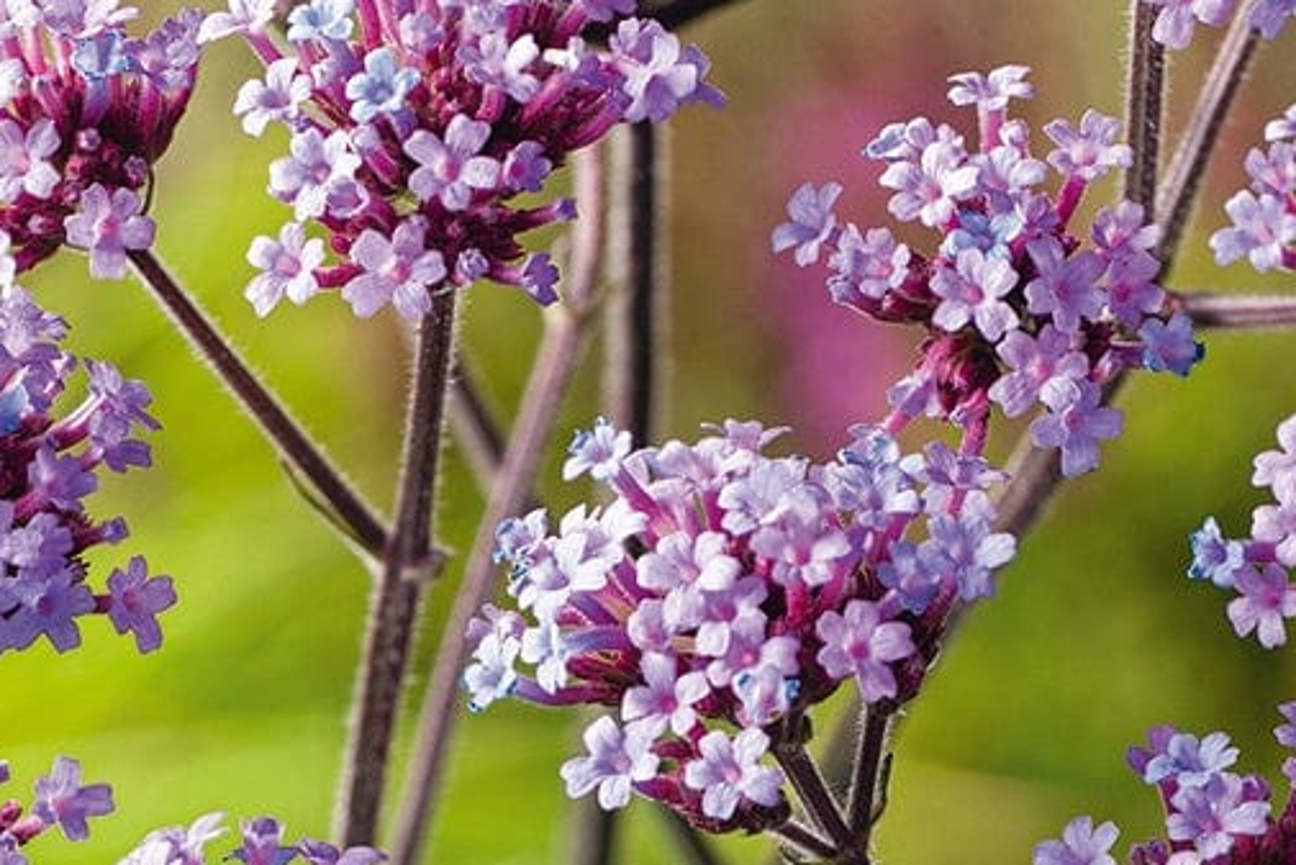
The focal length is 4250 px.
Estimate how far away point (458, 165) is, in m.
0.250
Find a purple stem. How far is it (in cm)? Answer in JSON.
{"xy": [265, 409], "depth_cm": 27.0}
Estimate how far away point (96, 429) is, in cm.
25.3
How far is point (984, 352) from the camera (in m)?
0.262
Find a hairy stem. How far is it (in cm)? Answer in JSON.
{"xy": [396, 578], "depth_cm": 27.5}
